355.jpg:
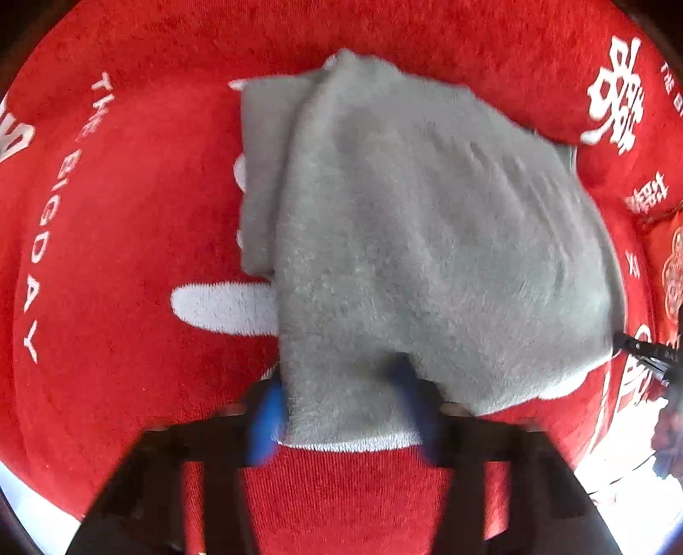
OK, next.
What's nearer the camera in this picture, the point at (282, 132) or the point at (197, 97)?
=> the point at (282, 132)
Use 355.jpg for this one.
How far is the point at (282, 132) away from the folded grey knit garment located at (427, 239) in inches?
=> 3.9 inches
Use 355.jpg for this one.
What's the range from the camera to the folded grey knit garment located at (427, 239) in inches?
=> 5.1 inches
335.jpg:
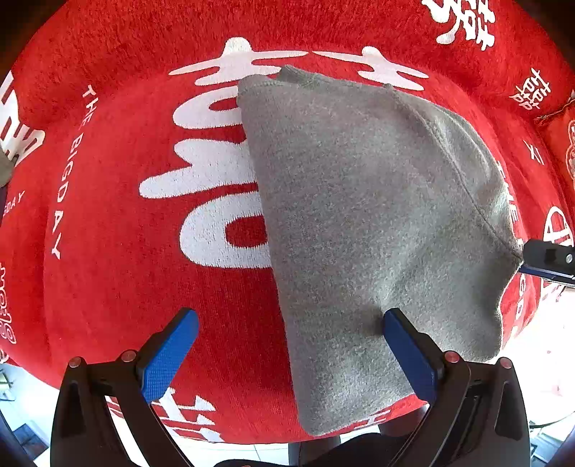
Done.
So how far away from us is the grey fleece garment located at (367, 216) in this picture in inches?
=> 4.7 inches
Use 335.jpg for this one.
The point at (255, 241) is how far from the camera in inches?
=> 6.4 inches
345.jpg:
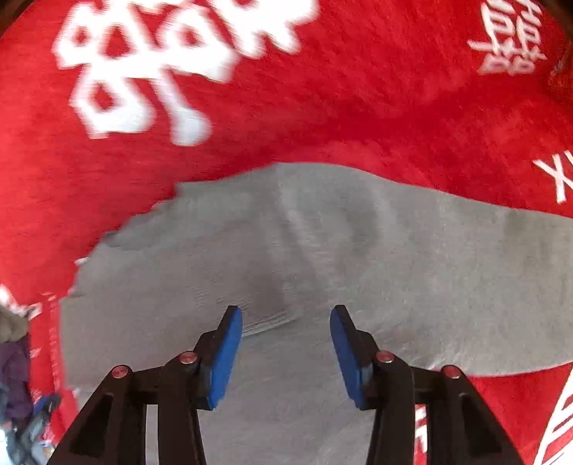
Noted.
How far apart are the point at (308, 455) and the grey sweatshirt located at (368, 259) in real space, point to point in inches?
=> 5.5 inches
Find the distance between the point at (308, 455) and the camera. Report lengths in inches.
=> 4.0 inches
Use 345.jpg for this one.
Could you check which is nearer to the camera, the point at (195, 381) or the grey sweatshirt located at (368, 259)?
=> the point at (195, 381)
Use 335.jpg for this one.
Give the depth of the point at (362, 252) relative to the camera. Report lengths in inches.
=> 4.5 inches
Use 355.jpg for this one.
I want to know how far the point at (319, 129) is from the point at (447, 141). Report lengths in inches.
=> 3.5 inches
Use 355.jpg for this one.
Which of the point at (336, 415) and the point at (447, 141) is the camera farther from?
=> the point at (447, 141)
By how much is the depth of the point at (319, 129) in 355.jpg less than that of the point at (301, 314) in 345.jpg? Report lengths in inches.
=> 0.9 inches
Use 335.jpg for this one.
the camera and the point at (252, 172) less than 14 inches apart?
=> yes
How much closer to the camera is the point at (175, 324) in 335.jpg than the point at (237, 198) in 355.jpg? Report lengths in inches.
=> 1.9 inches
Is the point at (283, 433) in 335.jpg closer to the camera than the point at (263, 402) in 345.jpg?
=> no
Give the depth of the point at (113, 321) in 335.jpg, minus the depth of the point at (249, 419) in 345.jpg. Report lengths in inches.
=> 1.0 inches
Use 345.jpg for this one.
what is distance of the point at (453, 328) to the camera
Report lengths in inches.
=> 4.4 inches
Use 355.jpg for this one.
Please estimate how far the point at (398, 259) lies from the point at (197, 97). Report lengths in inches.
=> 8.2 inches
